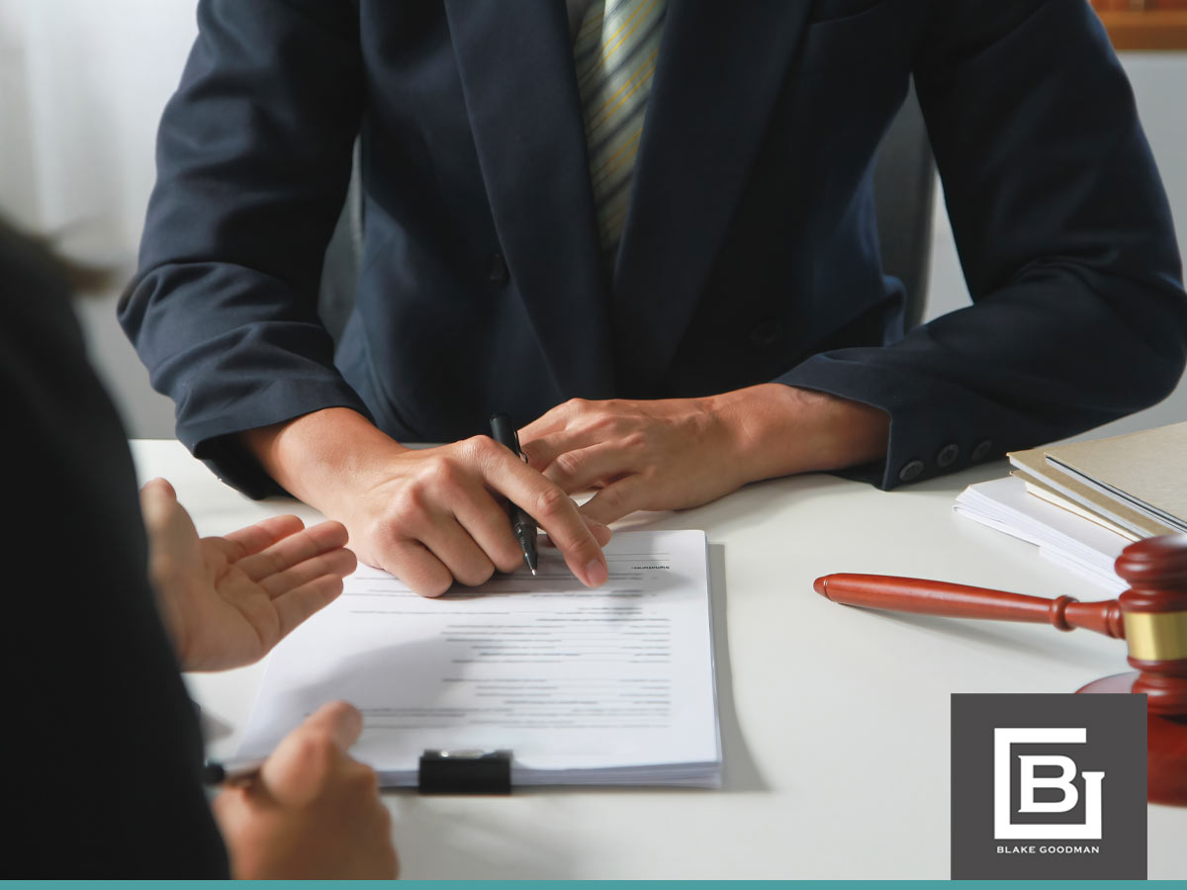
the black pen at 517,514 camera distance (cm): 88.1
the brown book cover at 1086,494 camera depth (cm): 87.5
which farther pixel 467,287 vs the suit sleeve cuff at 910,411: pixel 467,287
